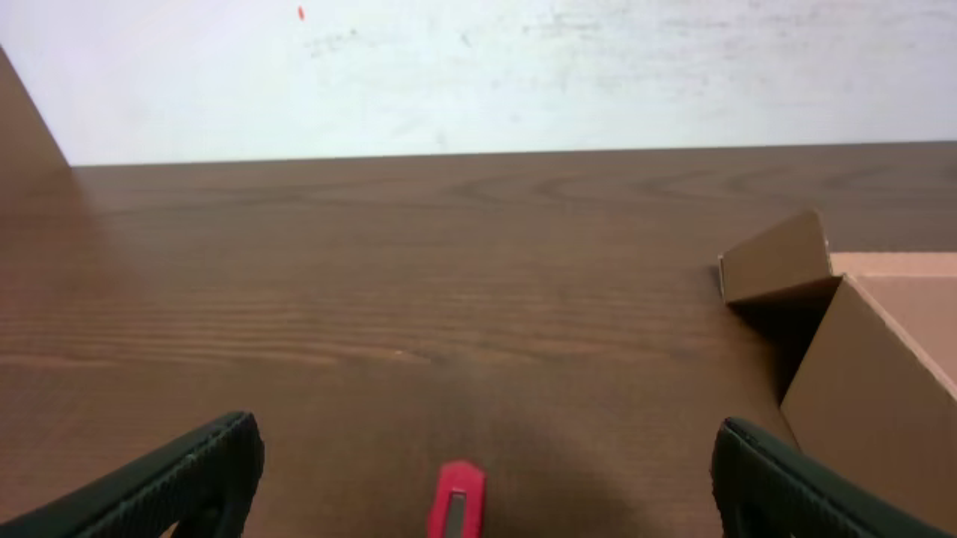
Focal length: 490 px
I need to line up with the box at (869, 408). How far sideways?
=> right by 174 millimeters
How far ahead of the fingertips, along the approach axis, is the box at (869, 408)?
=> 97 millimeters
